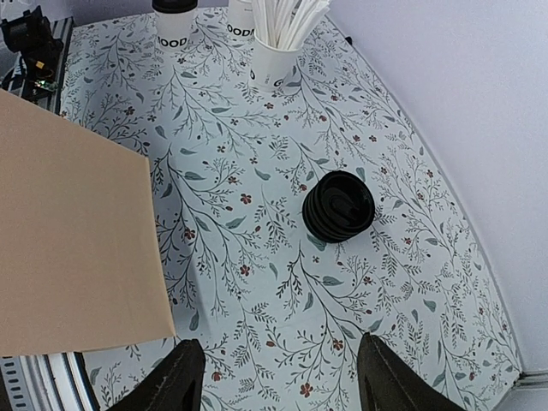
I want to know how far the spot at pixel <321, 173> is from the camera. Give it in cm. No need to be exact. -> 47 cm
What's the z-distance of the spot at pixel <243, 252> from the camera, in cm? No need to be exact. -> 39 cm
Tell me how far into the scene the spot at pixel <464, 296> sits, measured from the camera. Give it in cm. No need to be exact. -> 44 cm
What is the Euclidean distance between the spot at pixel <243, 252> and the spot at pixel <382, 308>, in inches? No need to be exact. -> 9 in
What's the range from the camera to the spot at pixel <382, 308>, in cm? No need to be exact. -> 40 cm
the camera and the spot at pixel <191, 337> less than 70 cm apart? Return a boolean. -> true
